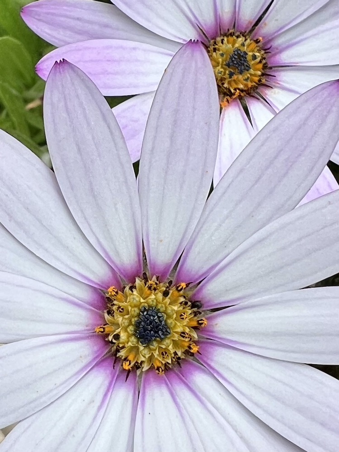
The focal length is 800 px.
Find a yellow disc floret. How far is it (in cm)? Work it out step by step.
Position in the image: (151, 324)
Opposite edges: (98, 326), (204, 325)
Size in the image = sqrt((204 - 98)^2 + (326 - 325)^2) = 106 px
Real size: about 1.5 cm
Depth = focal length * real size / size in the image = 800 * 1.5 / 106 = 11.3 cm
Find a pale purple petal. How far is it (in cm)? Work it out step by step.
Position in the image: (178, 156)
Opposite edges: (160, 275), (196, 44)
Size in the image = sqrt((196 - 160)^2 + (275 - 44)^2) = 234 px
Real size: about 2.9 cm
Depth = focal length * real size / size in the image = 800 * 2.9 / 234 = 9.9 cm
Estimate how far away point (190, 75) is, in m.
0.095
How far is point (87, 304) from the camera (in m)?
0.107
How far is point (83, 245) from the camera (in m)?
0.103
